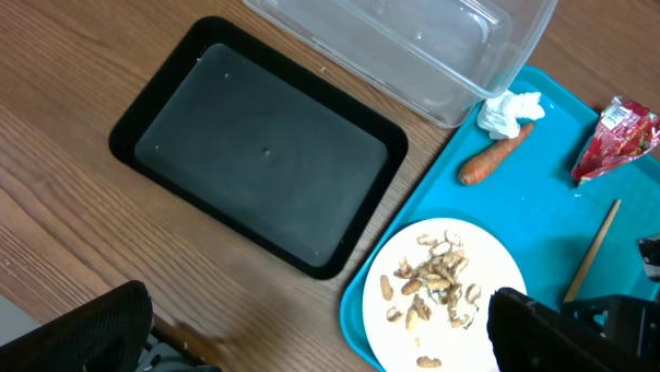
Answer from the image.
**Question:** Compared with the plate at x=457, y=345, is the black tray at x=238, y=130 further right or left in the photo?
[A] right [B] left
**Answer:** B

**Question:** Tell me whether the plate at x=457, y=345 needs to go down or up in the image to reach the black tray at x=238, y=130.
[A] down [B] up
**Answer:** B

